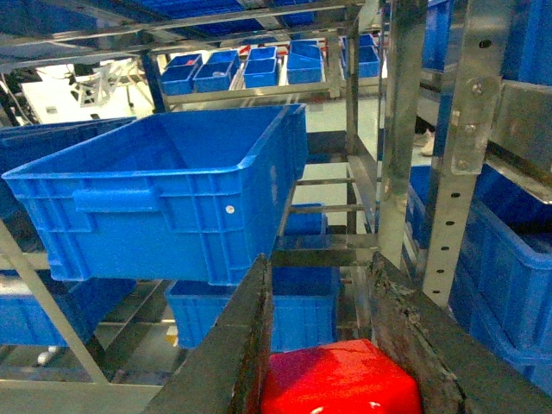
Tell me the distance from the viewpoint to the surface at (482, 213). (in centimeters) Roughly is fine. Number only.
62
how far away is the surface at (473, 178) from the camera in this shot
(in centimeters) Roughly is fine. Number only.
49
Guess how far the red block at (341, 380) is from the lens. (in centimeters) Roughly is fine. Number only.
7
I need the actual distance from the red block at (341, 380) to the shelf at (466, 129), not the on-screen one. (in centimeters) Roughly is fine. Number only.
47
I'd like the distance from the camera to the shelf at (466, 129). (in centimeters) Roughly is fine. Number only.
45
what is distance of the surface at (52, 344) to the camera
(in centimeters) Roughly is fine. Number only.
98
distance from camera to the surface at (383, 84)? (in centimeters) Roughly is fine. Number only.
45
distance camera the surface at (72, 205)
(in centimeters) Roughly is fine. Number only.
44
